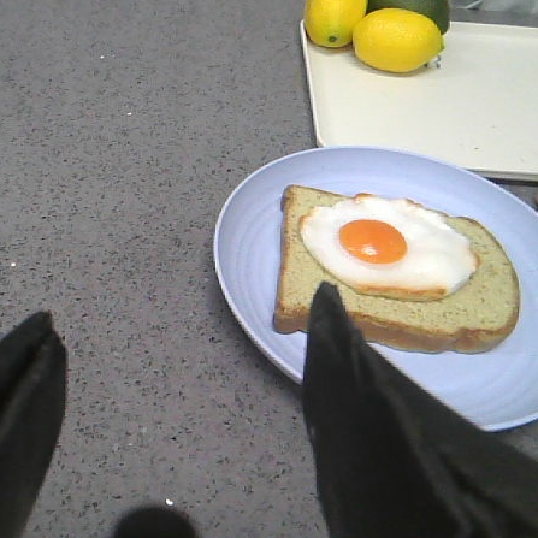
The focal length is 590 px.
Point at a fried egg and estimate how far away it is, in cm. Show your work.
Pixel: (392, 248)
Edge pixels: (300, 233), (476, 259)
Apparent size = √((476 - 300)² + (259 - 233)²) = 178 px
Physical size ≈ 10.5 cm
Distance = focal length × physical size / apparent size = 590 × 10.5 / 178 = 34.8 cm
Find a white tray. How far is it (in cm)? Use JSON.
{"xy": [497, 112], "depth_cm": 54.3}
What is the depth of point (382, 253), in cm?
35.4
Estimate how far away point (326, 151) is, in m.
0.436
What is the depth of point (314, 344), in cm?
11.7
